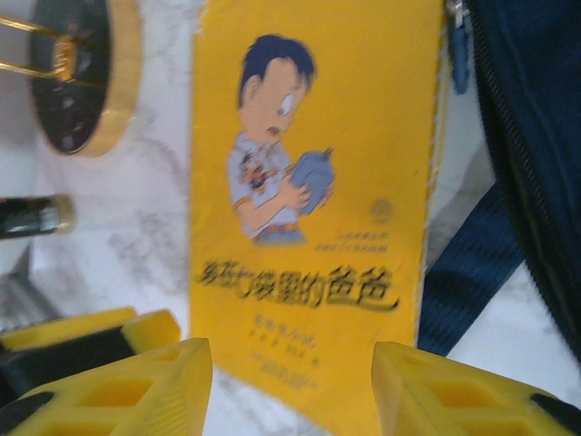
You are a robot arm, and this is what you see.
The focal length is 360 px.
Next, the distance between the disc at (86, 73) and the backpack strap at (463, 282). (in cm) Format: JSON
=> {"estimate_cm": 28.7}
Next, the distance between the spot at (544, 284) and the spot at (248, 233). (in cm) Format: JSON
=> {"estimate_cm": 13.1}
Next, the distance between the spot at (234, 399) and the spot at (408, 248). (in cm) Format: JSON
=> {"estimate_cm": 16.1}
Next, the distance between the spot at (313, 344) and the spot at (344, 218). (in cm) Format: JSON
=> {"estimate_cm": 6.2}
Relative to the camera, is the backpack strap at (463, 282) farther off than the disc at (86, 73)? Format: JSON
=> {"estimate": false}
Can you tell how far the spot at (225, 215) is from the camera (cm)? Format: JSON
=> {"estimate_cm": 19.9}
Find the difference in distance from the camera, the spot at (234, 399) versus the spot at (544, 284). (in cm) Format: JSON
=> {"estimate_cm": 13.5}
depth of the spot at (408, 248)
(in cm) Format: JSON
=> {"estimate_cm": 13.1}
